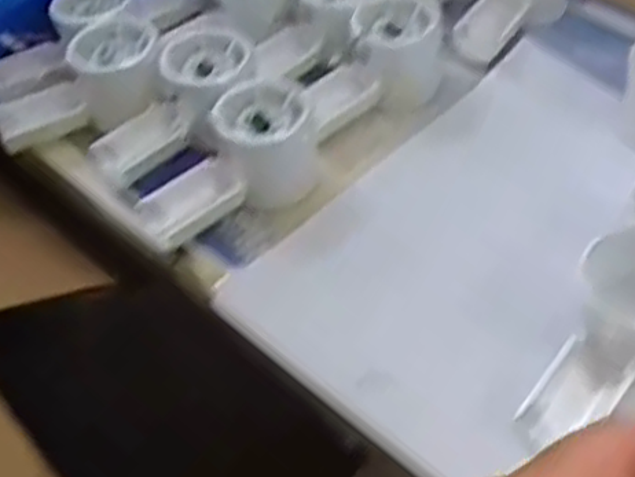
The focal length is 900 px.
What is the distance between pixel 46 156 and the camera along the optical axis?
0.598 meters

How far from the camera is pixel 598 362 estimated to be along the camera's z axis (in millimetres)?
422

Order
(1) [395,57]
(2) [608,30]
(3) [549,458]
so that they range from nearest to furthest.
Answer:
1. (3) [549,458]
2. (1) [395,57]
3. (2) [608,30]

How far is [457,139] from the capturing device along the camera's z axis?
0.552m

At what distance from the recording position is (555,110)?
0.565 metres

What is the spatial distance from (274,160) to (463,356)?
175 millimetres

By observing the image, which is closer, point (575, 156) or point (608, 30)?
point (575, 156)

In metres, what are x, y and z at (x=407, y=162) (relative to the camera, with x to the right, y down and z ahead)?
(0.055, -0.046, 0.544)

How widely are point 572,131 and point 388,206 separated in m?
0.132

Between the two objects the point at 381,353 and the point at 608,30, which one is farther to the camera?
the point at 608,30

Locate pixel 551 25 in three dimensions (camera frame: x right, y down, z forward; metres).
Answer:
(0.169, -0.154, 0.637)

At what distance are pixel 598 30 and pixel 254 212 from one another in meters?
0.305

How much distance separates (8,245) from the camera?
75.3 cm

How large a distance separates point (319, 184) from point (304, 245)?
0.173 ft

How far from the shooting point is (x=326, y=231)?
528 millimetres

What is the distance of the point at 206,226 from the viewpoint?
1.725ft

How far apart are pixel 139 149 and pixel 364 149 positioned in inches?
5.59

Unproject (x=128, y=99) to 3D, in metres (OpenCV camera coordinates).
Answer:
(-0.122, -0.090, 0.580)

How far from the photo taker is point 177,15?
0.646 metres

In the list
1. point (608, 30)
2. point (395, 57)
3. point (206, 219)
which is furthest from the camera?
point (608, 30)

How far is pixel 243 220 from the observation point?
21.20 inches

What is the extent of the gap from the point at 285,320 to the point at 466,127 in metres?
0.164
